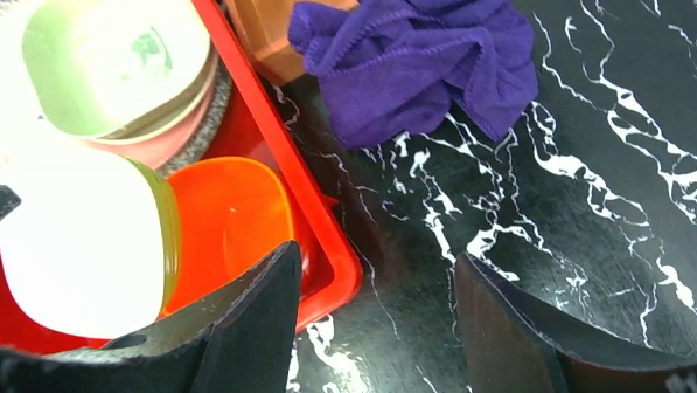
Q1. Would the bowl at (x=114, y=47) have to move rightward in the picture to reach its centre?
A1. yes

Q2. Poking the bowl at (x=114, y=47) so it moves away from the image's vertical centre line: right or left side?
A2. right

